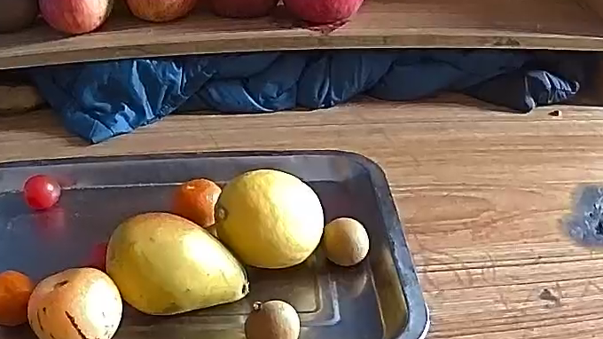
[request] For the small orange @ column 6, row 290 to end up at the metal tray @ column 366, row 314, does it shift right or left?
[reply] right
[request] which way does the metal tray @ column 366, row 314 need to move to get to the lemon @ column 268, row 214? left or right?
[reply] left
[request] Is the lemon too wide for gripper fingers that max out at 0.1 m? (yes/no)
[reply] no
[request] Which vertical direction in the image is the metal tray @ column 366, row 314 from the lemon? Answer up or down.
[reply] down
